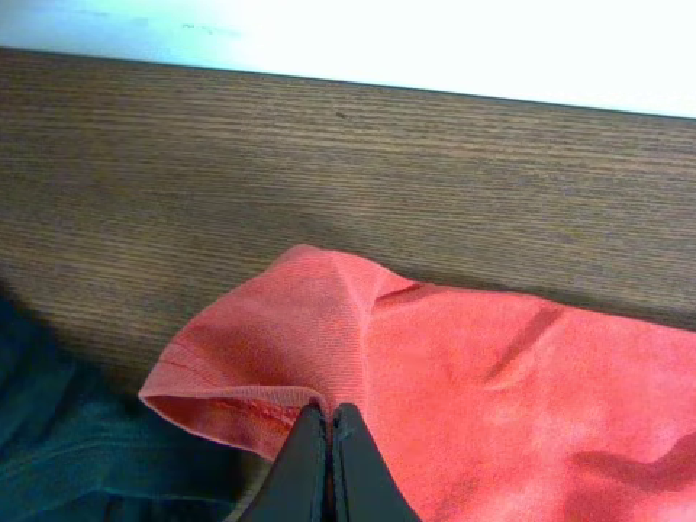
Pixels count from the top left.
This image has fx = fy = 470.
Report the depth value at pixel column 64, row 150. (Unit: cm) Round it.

Approx. 20 cm.

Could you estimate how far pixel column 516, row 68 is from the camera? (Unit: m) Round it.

Approx. 0.19 m.

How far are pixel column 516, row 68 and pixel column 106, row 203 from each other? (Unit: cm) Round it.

Approx. 18 cm.

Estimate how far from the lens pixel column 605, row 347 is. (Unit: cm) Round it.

Approx. 18 cm.

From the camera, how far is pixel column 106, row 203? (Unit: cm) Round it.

Approx. 19 cm.

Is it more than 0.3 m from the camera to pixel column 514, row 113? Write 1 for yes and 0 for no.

0

